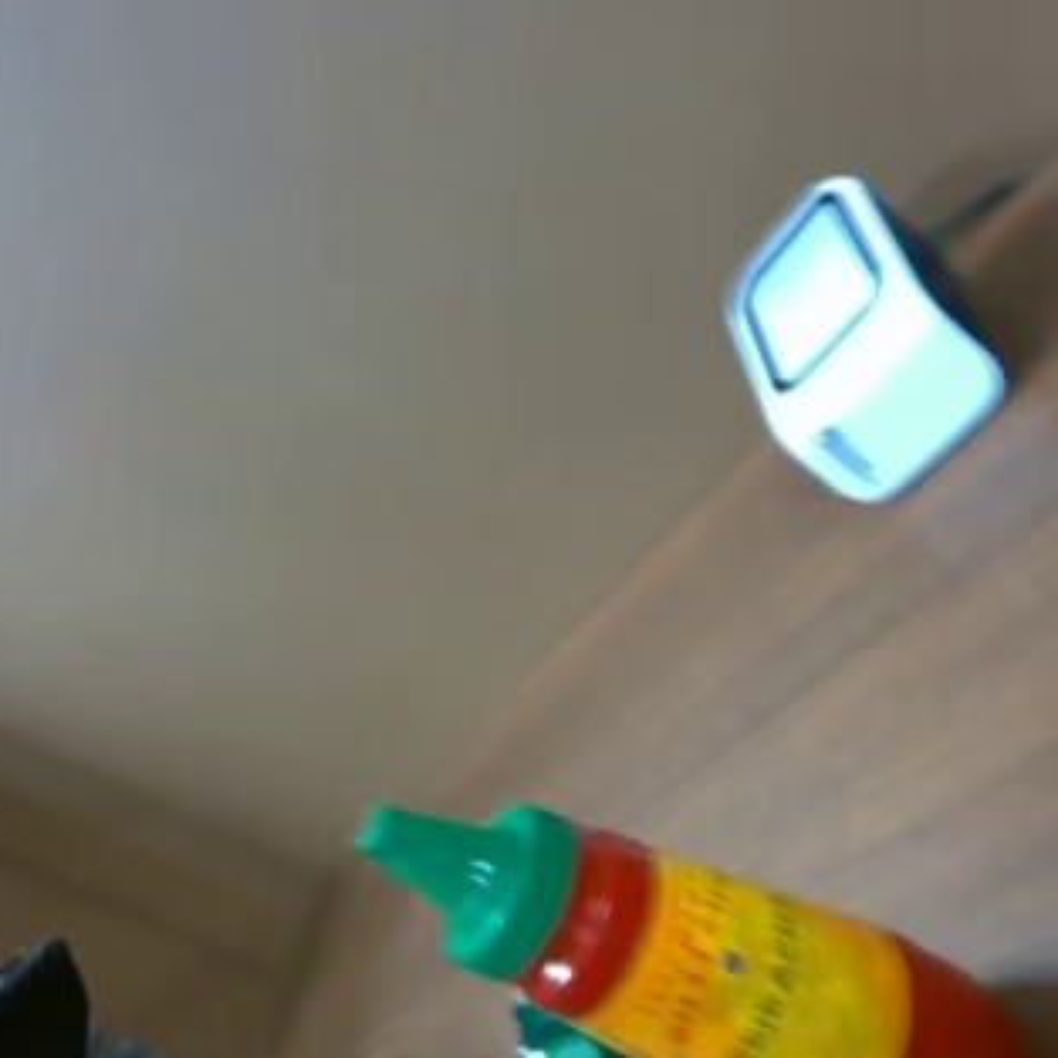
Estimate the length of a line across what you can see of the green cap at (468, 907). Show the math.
Actual size ≈ 3.1 cm
Endpoints: (468, 826), (468, 968)
Apparent size = 968 − 826 = 142 px
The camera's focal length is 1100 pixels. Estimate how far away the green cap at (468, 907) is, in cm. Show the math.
Distance = focal length × actual size / apparent size = 1100 × 3.1 / 142 = 24.0 cm
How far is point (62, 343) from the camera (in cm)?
69.9
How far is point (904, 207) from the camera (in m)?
0.558
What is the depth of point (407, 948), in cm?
78.8
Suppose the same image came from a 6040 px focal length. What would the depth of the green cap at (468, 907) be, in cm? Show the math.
Distance = focal length × actual size / apparent size = 6040 × 3.1 / 142 = 131.9 cm
